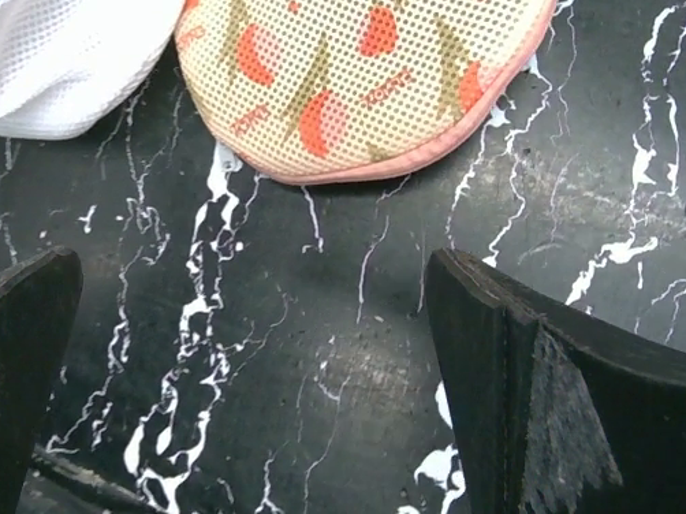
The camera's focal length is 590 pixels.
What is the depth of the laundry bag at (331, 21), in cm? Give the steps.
Real span ≈ 16.3 cm
Opposite edges: (179, 21), (548, 21)
Span in the image = 548 - 179 = 369 px
Depth = focal length * real span / span in the image = 590 * 16.3 / 369 = 26.1 cm
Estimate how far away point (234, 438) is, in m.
0.300
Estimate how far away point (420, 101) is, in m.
0.236
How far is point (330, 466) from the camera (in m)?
0.286
